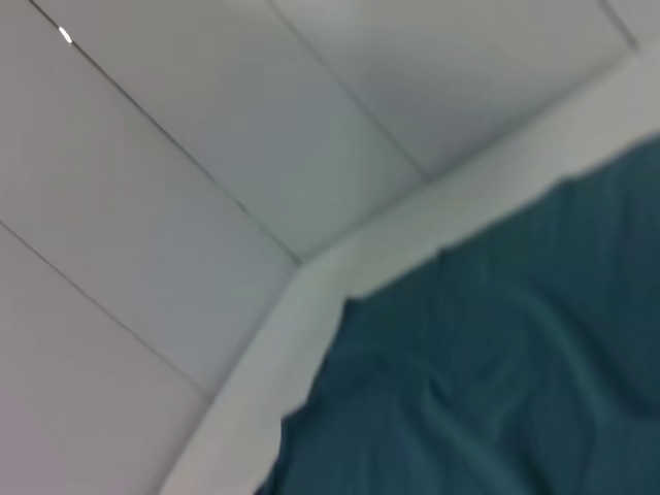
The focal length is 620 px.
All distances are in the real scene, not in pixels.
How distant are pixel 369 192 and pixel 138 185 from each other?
1.427ft

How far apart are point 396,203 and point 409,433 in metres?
0.67

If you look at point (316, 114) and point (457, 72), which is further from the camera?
point (316, 114)

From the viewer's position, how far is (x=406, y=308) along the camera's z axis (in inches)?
30.42

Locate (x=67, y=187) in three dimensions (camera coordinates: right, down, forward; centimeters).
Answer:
(-46.0, -10.8, 107.8)

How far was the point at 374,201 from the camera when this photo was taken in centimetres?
120.2

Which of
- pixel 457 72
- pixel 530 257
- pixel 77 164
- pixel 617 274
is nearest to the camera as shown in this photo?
pixel 617 274

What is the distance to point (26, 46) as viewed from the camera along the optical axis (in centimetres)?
112.4

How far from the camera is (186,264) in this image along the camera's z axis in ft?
3.90

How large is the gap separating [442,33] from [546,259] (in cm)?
47.6

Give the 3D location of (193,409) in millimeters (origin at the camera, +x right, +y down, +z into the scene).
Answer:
(-247, 276, 1087)

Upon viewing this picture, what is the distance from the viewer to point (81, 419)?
0.95 meters

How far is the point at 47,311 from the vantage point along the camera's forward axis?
3.203ft

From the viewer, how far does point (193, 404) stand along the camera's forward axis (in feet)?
3.58

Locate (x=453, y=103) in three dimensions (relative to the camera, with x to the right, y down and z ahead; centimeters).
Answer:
(19.0, -23.9, 101.7)

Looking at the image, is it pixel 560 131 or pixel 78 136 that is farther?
pixel 78 136

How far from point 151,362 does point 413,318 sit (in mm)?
531

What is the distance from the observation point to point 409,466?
1.727 ft

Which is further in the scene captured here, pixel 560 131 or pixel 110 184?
pixel 110 184

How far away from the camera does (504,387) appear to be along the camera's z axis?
512 mm

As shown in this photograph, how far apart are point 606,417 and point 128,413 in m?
0.80

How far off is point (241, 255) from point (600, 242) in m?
0.84

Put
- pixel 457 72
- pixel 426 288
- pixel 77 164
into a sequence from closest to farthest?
pixel 426 288 → pixel 457 72 → pixel 77 164
